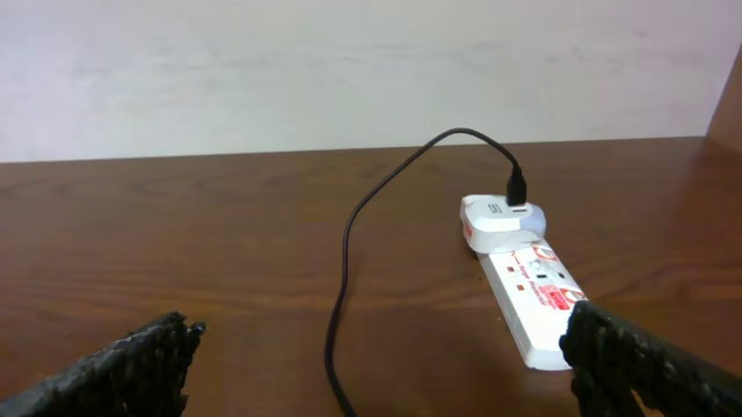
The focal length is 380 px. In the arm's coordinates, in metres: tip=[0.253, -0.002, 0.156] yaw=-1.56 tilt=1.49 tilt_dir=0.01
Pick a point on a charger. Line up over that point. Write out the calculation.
Charger: pixel (499, 221)
Spot straight below the gripper: below the image
Error right in the image ≈ 0.109 m
Error up in the image ≈ 0.216 m
Image right, in the arm's axes = (cos(yaw), sin(yaw)) = (cos(-1.56), sin(-1.56)) = (0.011, -1.000)
Image up, in the arm's axes = (-sin(yaw), cos(yaw)) = (1.000, 0.011)
Move = error right * image right + error up * image up = 0.109 * (0.011, -1.000) + 0.216 * (1.000, 0.011) = (0.217, -0.107) m
Goal = tip + move = (0.253, -0.002) + (0.217, -0.107) = (0.470, -0.109) m
Distance to move = sqrt(0.217^2 + (-0.107)^2) = 0.242 m
Already lined up (within 0.02 m)? 0.242 >= 0.02, so no
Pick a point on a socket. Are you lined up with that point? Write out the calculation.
Socket: pixel (536, 304)
Spot straight below the gripper: below the image
Error right in the image ≈ 0.123 m
Error up in the image ≈ 0.149 m
Image right, in the arm's axes = (cos(yaw), sin(yaw)) = (cos(-1.56), sin(-1.56)) = (0.011, -1.000)
Image up, in the arm's axes = (-sin(yaw), cos(yaw)) = (1.000, 0.011)
Move = error right * image right + error up * image up = 0.123 * (0.011, -1.000) + 0.149 * (1.000, 0.011) = (0.150, -0.121) m
Goal = tip + move = (0.253, -0.002) + (0.150, -0.121) = (0.403, -0.123) m
Distance to move = sqrt(0.150^2 + (-0.121)^2) = 0.193 m
Lined up (within 0.02 m)? 0.193 >= 0.02, so no
